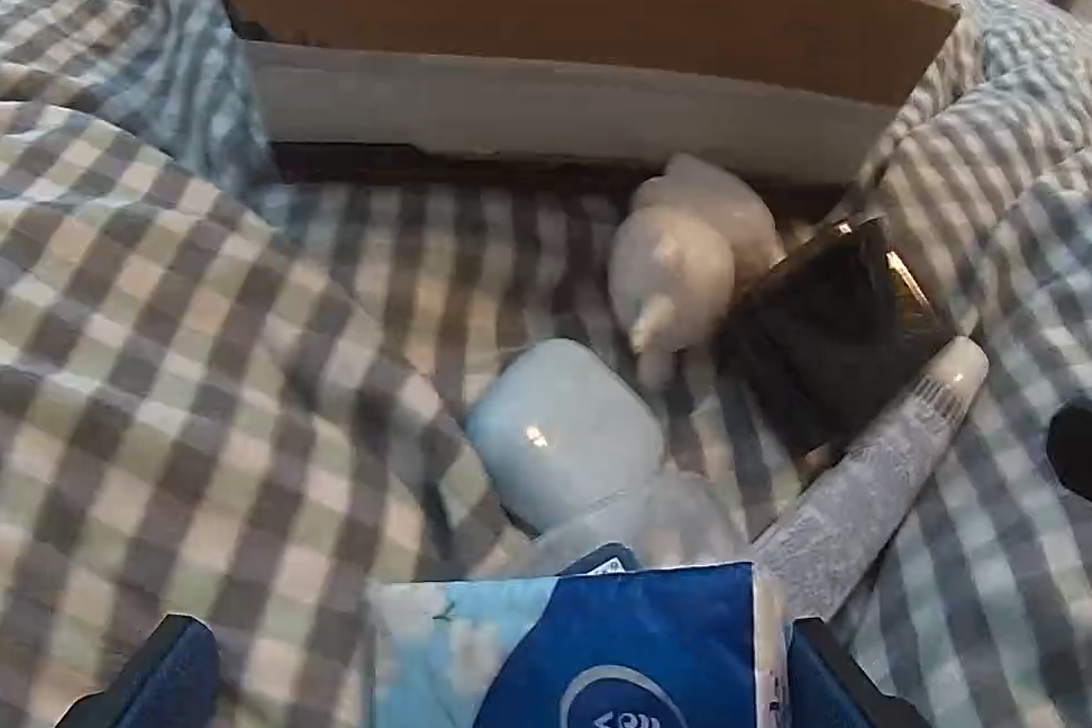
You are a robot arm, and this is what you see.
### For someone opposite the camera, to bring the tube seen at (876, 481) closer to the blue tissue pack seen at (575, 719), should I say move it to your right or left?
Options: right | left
right

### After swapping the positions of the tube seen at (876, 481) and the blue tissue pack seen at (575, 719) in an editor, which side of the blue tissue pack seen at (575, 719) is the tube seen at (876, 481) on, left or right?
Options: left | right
left

